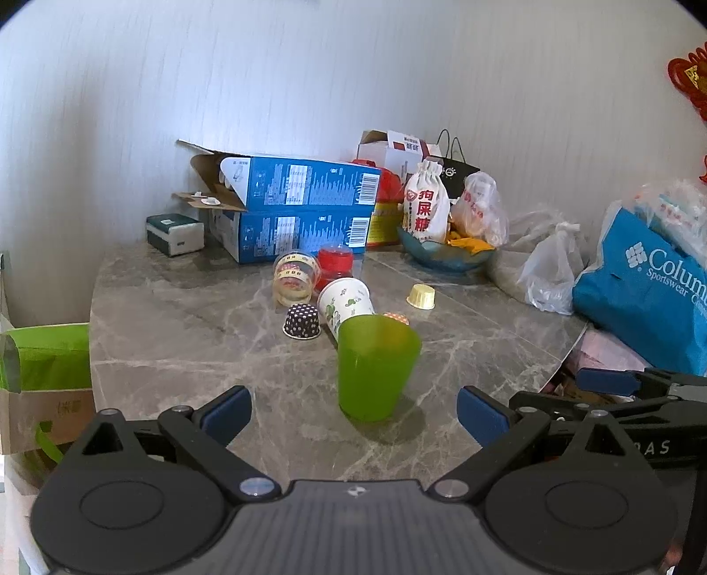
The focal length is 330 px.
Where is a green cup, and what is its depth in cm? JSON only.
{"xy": [379, 350], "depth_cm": 27.6}
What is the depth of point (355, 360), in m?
0.27
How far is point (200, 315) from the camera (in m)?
0.43
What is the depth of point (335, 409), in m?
0.32
